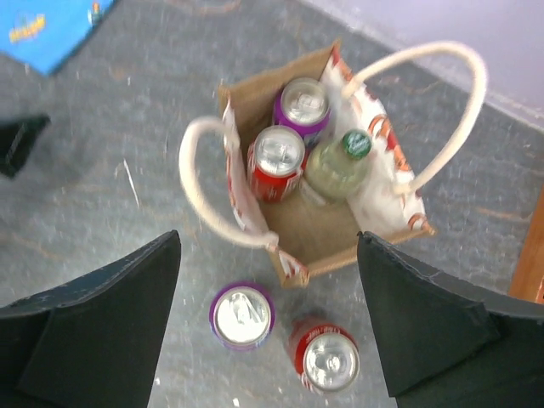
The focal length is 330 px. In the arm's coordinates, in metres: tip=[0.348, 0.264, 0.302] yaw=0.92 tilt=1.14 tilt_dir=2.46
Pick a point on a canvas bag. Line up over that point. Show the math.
Canvas bag: at (314, 233)
Going straight down, the gripper lands at: (251, 273)
Gap right in the image ≈ 0.083 m
Gap up in the image ≈ 0.052 m
Image right, in the arm's axes = (cos(yaw), sin(yaw)) = (cos(0.92), sin(0.92)) = (0.606, 0.796)
Image up, in the arm's axes = (-sin(yaw), cos(yaw)) = (-0.796, 0.606)
Move = gap right × image right + gap up × image up = 0.083 × (0.606, 0.796) + 0.052 × (-0.796, 0.606) = (0.009, 0.098) m
Target = tip + move = (0.348, 0.264) + (0.009, 0.098) = (0.357, 0.362) m
Length of the move = √(0.009² + 0.098²) = 0.098 m
Lined up to begin with (within 0.02 m)? 0.098 ≥ 0.02, so no
